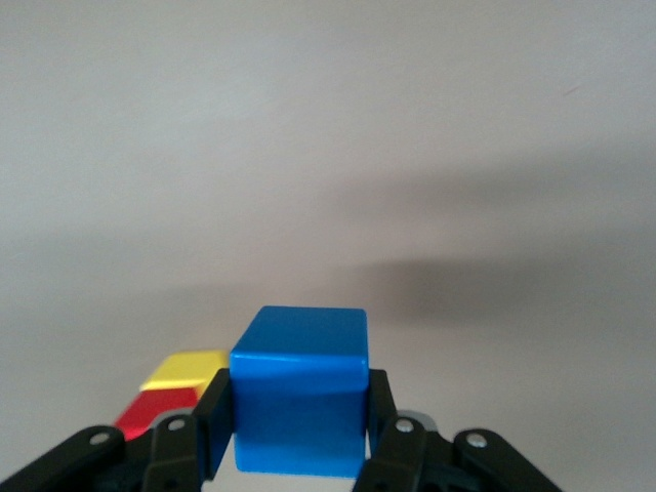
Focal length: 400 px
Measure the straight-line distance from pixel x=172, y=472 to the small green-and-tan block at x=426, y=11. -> can't see any small green-and-tan block
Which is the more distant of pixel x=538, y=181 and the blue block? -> pixel x=538, y=181
